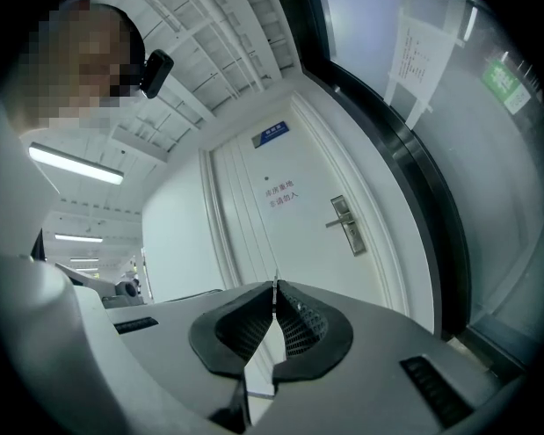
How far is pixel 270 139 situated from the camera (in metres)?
0.903

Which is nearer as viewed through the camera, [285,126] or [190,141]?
[285,126]

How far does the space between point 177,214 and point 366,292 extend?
1556 millimetres

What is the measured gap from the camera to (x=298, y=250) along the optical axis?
0.721 m

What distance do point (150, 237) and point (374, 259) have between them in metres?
2.102

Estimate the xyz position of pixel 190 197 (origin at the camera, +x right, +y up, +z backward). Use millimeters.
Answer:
(-724, 180, -1059)

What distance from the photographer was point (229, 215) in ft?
3.001

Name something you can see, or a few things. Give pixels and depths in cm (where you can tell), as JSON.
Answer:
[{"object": "key", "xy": [274, 291]}, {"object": "lock plate", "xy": [347, 226], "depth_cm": 64.3}]

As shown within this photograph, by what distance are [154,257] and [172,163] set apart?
1125 mm

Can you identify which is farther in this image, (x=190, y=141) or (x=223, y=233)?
(x=190, y=141)

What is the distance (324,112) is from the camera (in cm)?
75.3

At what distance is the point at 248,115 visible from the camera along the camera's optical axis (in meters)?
0.995

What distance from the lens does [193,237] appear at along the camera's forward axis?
0.969m

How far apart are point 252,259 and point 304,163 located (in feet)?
2.246

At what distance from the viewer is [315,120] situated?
75.4cm

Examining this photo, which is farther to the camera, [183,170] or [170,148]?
[170,148]

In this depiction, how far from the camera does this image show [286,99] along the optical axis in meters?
0.892

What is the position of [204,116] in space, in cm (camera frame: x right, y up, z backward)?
(-72.8, 109.4, -113.4)
